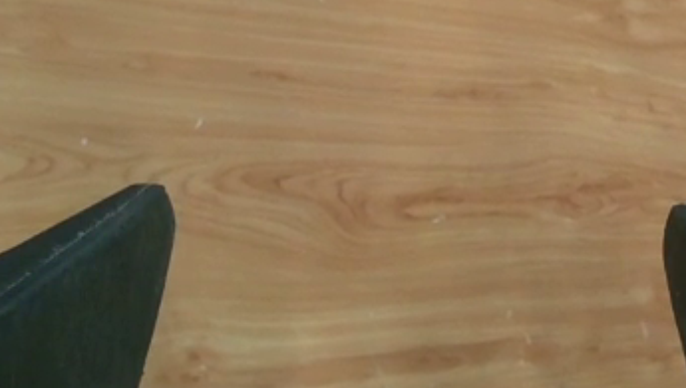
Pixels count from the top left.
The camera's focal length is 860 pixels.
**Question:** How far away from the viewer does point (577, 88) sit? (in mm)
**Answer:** 642 mm.

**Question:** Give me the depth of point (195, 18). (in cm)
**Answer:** 51.5 cm.

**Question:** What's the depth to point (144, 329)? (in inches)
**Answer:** 5.6 in.

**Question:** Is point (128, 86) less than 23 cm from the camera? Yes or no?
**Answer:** No.

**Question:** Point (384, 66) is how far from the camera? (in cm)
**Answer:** 56.7 cm.

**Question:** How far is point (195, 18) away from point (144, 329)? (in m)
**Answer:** 0.397 m.

